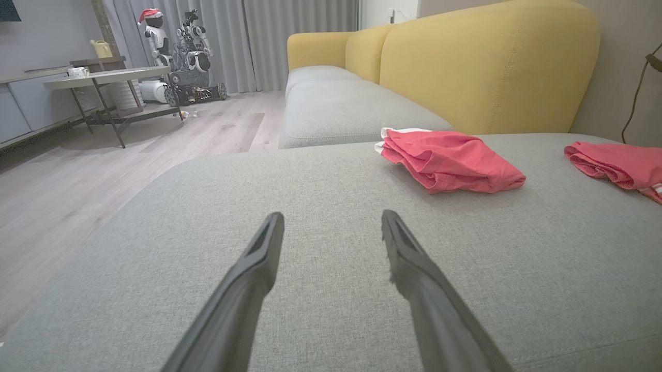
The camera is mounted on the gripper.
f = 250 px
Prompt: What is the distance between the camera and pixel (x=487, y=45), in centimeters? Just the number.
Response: 69.4

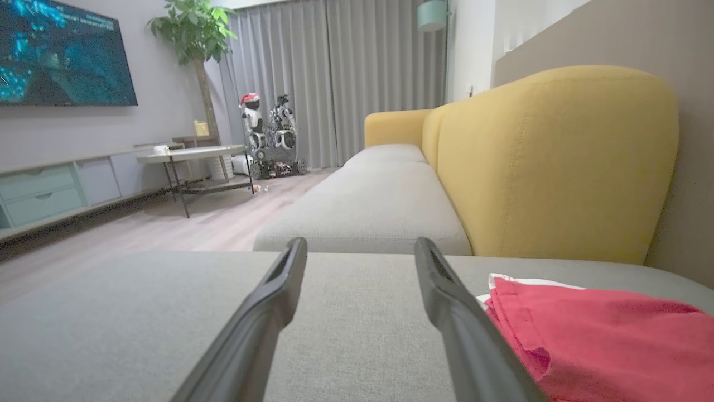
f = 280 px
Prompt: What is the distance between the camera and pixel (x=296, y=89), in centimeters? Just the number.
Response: 359.2

